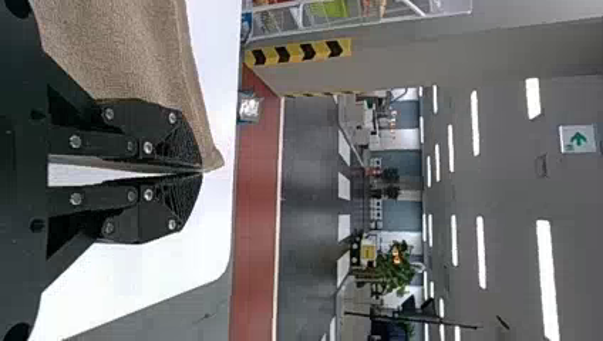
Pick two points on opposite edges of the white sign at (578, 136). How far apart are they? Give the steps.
Physical span: about 22.1 cm
Edge pixels: (578, 125), (578, 152)
Span in pixels = 152 - 125 = 27 px
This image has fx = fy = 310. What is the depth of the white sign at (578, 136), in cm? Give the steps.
Distance = focal length * physical span / span in pixels = 310 * 22.1 / 27 = 253.7 cm
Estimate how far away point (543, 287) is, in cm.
327.9
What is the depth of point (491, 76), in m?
2.440
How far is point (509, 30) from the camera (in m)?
1.862
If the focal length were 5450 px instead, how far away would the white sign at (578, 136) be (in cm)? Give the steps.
Distance = focal length * physical span / span in pixels = 5450 * 22.1 / 27 = 4460.9 cm
